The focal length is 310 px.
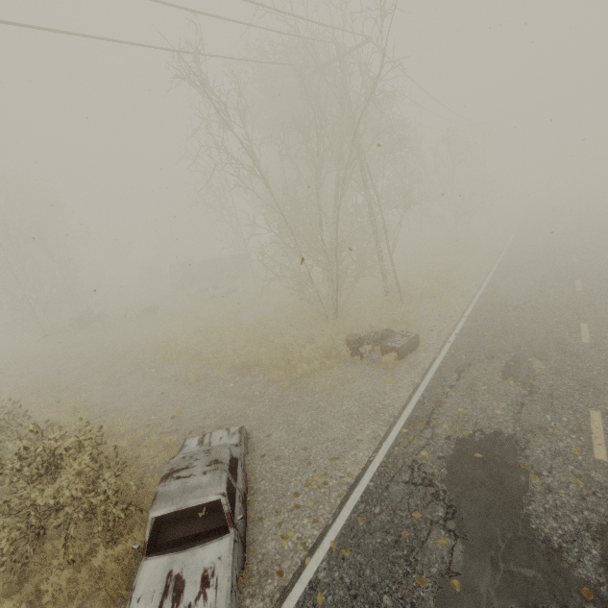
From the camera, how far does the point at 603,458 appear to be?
223 inches

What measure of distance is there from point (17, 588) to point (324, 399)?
753 centimetres

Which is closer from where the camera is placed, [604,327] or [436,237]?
[604,327]

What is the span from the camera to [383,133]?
20052mm

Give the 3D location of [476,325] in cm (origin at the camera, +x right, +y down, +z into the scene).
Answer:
(663, 82, 1181)

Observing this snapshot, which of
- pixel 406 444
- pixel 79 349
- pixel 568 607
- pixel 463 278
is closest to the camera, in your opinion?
pixel 568 607

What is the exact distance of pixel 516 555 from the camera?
4513 mm

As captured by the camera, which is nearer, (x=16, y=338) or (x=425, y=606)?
(x=425, y=606)

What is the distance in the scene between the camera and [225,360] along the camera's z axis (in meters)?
13.7

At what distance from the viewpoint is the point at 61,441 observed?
6.05 m

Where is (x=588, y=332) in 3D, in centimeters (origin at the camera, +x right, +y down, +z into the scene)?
(896, 92, 971)

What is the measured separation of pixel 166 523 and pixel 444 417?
6.46 meters

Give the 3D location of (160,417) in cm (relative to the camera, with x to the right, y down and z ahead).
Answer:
(-491, 390, 1053)

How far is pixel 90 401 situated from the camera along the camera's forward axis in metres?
12.5

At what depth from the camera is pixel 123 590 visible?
5073 millimetres

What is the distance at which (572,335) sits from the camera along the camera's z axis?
9725 millimetres

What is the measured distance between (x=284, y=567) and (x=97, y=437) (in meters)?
4.64

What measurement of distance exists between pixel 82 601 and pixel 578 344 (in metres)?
13.2

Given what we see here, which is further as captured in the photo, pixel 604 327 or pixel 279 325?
pixel 279 325

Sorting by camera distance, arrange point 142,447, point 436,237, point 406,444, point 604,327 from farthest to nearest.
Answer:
point 436,237 > point 604,327 > point 142,447 > point 406,444

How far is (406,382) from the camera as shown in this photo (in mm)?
9430

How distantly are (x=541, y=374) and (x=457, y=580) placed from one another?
608 centimetres
